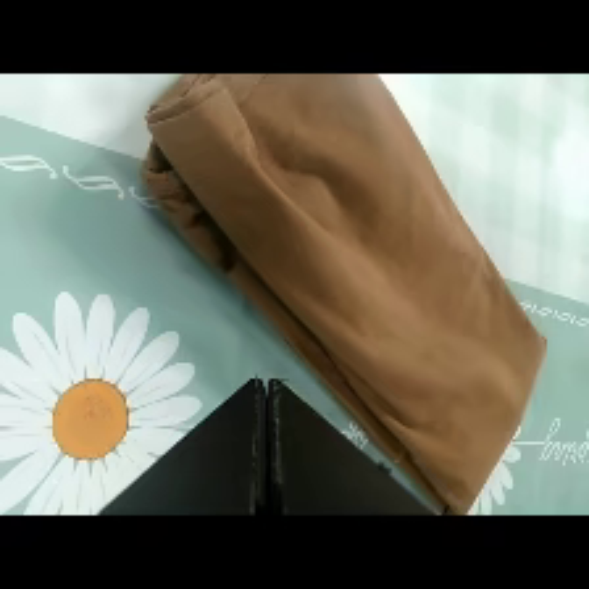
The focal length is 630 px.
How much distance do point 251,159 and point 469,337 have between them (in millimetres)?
230

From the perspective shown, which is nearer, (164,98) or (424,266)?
(164,98)

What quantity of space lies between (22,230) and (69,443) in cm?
10.0

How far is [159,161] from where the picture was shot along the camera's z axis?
12.77 inches

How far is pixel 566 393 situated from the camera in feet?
1.89

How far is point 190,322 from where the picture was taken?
1.098 feet

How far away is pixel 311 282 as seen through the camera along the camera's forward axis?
35.4cm

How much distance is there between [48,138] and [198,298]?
4.25 inches

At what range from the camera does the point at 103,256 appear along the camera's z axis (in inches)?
12.07

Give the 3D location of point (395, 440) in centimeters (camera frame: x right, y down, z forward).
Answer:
(8.0, 8.9, 41.6)

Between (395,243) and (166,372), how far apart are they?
172mm

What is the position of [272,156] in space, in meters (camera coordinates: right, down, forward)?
(-0.001, -0.083, 0.353)

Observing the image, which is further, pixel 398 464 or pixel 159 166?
pixel 398 464

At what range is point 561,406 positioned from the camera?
1.863 ft

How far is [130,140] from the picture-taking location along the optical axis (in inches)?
12.55

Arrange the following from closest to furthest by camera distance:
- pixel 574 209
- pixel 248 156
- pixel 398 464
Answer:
pixel 248 156 < pixel 398 464 < pixel 574 209

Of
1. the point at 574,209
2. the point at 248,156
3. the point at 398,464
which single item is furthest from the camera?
the point at 574,209

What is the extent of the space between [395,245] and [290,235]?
97mm

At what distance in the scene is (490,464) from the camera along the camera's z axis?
0.46 metres

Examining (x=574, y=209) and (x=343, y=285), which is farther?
(x=574, y=209)

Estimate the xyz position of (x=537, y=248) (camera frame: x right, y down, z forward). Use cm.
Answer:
(23.1, -4.9, 55.3)

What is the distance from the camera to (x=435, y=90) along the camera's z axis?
0.47 m

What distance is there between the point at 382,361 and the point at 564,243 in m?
0.29
